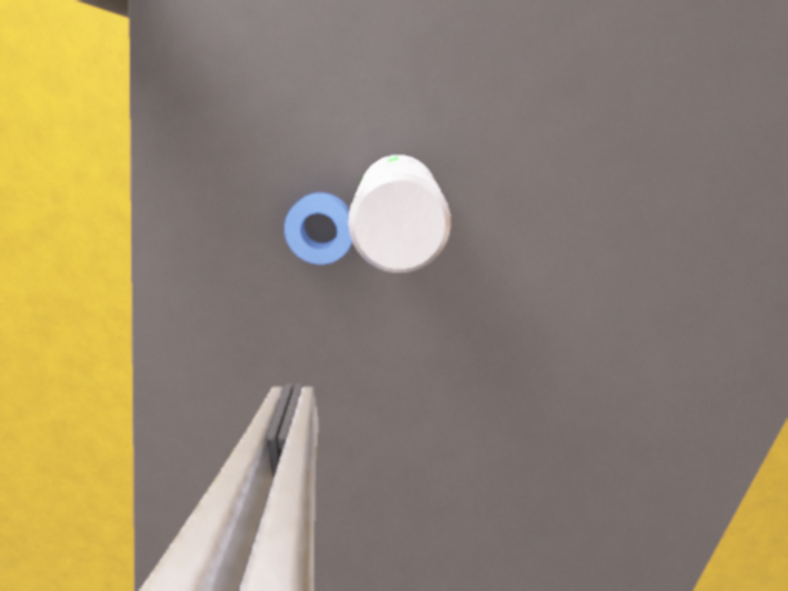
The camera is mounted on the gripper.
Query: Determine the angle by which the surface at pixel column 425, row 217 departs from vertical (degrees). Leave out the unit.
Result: 90
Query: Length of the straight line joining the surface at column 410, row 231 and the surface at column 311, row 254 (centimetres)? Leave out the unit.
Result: 14
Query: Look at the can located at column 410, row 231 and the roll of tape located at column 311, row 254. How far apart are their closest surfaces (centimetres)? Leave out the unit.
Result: 1
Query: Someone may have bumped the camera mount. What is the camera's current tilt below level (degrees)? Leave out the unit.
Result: 69
